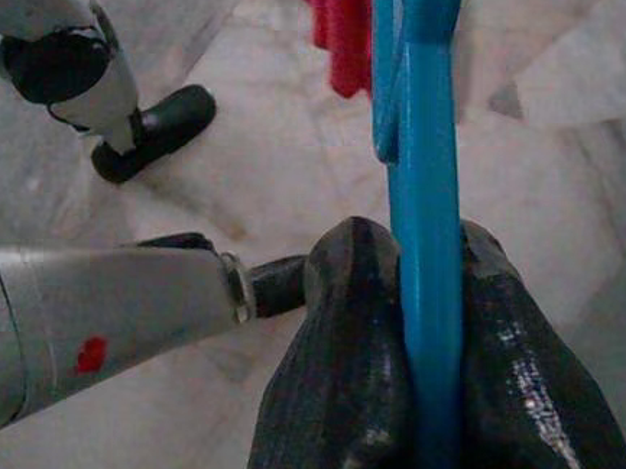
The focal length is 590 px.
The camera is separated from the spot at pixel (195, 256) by 44.0 cm.
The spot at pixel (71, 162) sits 82.0 cm from the camera.
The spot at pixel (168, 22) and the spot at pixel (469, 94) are 42.6 cm apart.
